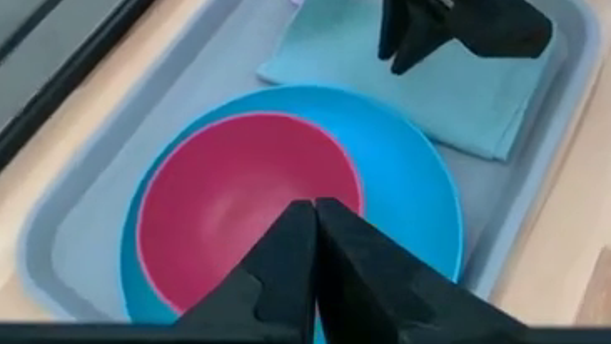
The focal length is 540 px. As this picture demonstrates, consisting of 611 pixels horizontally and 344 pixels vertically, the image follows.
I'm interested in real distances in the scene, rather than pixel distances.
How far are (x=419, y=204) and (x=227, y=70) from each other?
0.760 ft

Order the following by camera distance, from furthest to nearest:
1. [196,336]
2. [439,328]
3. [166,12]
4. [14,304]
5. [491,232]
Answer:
[166,12], [14,304], [491,232], [439,328], [196,336]

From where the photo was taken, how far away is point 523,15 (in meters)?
0.344

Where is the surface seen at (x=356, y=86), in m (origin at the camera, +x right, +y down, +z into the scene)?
(0.045, -0.077, 0.484)

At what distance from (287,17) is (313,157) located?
20.7 centimetres

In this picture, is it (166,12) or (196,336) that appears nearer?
(196,336)

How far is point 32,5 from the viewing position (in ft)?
6.814

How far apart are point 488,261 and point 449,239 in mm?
28

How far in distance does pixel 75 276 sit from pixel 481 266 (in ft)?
1.047

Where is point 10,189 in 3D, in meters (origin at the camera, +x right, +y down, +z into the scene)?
(-0.285, 0.017, 0.504)

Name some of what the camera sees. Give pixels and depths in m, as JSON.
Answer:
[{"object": "napkin", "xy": [483, 97], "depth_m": 0.451}]

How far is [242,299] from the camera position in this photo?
0.219 feet

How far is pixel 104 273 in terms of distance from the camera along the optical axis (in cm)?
44.3

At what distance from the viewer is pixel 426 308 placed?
6.6 cm

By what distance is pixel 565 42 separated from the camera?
0.468m

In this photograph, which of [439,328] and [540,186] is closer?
[439,328]

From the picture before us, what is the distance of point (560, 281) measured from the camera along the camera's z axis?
0.381 m

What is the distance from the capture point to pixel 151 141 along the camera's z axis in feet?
1.640
